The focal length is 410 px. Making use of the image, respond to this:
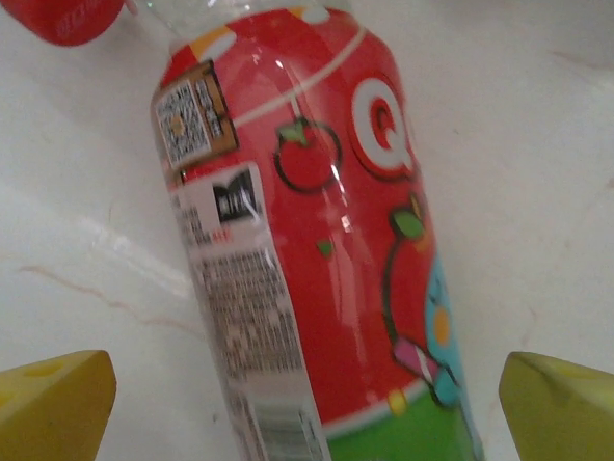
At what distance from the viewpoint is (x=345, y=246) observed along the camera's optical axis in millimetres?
74

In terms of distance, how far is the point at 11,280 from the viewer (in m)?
0.142

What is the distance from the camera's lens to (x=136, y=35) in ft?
0.420

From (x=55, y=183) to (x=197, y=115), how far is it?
8.9cm

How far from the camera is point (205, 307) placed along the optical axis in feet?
0.287

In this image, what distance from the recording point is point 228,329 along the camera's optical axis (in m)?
0.082

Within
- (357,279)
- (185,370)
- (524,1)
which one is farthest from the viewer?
(185,370)

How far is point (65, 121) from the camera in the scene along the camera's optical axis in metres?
0.133

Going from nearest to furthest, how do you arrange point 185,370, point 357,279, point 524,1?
1. point 357,279
2. point 524,1
3. point 185,370

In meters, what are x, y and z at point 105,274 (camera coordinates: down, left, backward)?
(0.015, 0.069, -0.139)

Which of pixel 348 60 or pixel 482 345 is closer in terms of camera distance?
pixel 348 60

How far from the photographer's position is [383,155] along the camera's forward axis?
7.8 cm

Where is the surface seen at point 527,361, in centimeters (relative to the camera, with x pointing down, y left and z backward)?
(2.8, -4.6, -8.6)

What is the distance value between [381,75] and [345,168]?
2.1cm

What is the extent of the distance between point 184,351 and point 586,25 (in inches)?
6.39

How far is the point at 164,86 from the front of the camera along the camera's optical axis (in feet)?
0.268

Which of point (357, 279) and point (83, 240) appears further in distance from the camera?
point (83, 240)

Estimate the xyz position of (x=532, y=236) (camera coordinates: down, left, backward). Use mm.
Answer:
(2, -71, -128)

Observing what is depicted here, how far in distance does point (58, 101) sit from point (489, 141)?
0.139 meters

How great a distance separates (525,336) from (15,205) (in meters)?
0.177

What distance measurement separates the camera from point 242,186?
0.074m

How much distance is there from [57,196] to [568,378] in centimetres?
15.2
